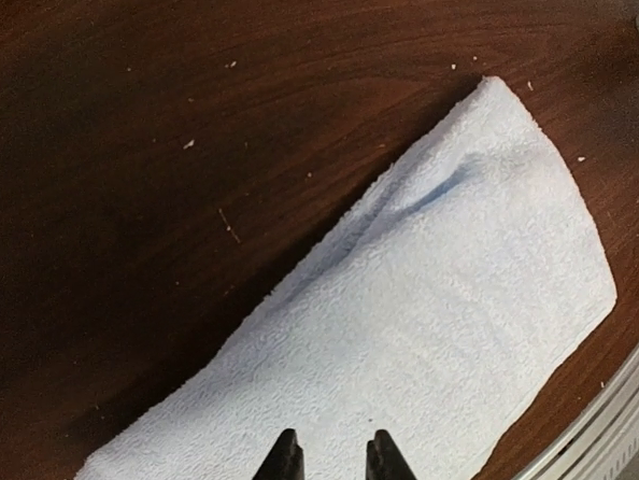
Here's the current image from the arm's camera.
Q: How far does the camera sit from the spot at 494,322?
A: approx. 179 millimeters
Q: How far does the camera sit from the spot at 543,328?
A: approx. 186 millimeters
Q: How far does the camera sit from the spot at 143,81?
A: approx. 157 millimeters
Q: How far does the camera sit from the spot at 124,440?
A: approx. 127 millimeters
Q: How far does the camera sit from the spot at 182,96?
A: approx. 162 millimeters
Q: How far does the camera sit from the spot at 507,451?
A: approx. 194 millimeters
